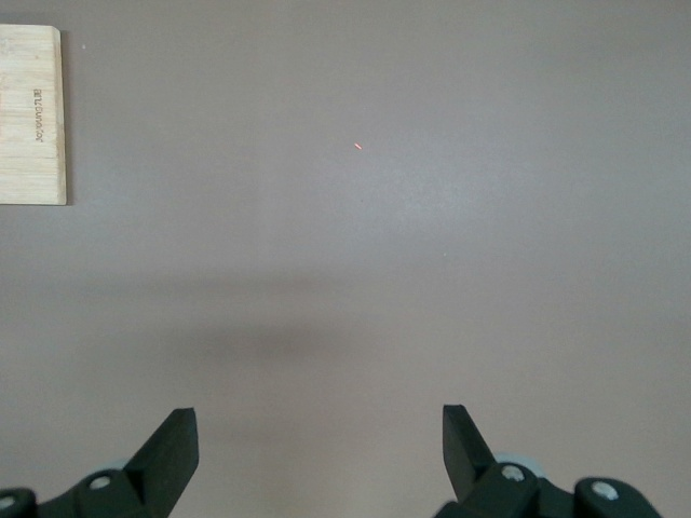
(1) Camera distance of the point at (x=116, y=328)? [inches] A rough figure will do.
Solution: Maybe 24 in.
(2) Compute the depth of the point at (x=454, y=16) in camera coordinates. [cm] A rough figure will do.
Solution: About 57 cm from the camera.
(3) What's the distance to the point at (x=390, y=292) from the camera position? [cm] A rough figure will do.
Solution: 60 cm or so.
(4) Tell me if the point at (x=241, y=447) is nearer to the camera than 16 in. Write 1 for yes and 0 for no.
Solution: 0
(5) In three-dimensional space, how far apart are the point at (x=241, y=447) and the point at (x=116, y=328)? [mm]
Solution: Roughly 254 mm.
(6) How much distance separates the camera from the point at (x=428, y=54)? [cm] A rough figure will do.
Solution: The camera is 57 cm from the point at (x=428, y=54).
